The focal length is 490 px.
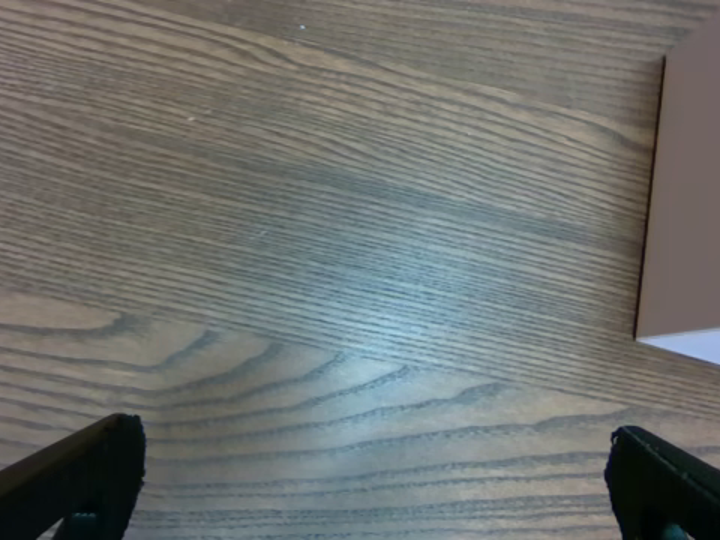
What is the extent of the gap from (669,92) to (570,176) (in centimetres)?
8.6

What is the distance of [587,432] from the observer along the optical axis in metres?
0.238

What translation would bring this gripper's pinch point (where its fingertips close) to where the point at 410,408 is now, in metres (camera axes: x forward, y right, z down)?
(0.135, 0.022, 0.032)

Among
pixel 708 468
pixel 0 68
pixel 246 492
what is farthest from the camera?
pixel 0 68

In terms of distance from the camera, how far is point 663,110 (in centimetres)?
28.3

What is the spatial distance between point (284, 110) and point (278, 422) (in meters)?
0.156

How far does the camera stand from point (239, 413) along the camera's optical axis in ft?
0.721

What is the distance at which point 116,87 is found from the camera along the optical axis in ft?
0.809

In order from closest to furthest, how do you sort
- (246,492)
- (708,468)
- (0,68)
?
(708,468)
(246,492)
(0,68)

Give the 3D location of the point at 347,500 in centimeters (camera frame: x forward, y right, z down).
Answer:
(21.7, -0.6, 10.3)

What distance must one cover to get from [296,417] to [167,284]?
0.086 m

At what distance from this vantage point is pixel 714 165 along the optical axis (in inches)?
8.93

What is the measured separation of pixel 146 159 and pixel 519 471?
9.27 inches

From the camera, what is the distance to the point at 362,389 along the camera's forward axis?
22.9 cm

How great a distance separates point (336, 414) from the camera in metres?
0.225

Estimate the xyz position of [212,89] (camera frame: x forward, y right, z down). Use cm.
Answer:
(25.3, -7.6, -9.3)

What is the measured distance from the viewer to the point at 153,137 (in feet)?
0.798

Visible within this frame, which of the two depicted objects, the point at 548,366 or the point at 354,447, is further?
the point at 548,366

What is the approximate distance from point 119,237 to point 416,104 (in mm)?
167

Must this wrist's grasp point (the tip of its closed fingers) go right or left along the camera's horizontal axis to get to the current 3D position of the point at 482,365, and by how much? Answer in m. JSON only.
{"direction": "right", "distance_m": 0.059}

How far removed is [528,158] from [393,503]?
19.2 cm

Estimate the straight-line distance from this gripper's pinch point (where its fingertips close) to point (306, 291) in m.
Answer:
0.145

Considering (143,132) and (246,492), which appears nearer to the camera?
(246,492)

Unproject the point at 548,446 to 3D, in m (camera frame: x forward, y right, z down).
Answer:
(0.234, 0.092, 0.086)

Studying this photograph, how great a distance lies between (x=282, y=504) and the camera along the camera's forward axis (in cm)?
21.4

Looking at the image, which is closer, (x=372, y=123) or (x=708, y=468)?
(x=708, y=468)

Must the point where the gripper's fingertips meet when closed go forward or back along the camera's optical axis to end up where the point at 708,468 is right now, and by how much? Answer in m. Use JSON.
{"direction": "back", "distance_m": 0.023}
